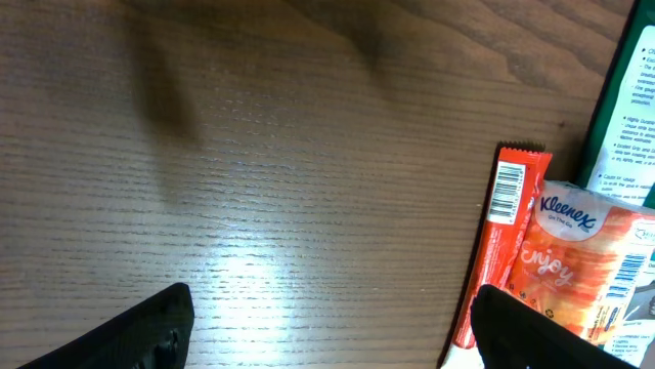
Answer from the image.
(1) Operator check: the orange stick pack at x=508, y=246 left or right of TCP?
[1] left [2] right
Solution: 2
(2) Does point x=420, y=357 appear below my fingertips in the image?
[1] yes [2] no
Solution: 1
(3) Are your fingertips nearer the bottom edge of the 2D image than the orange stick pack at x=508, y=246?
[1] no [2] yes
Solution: 2
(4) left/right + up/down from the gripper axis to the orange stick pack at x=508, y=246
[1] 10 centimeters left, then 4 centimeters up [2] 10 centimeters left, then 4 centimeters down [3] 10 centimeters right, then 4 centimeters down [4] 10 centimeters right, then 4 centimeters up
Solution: 3
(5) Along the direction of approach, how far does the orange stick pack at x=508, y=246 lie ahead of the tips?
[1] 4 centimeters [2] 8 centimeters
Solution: 2
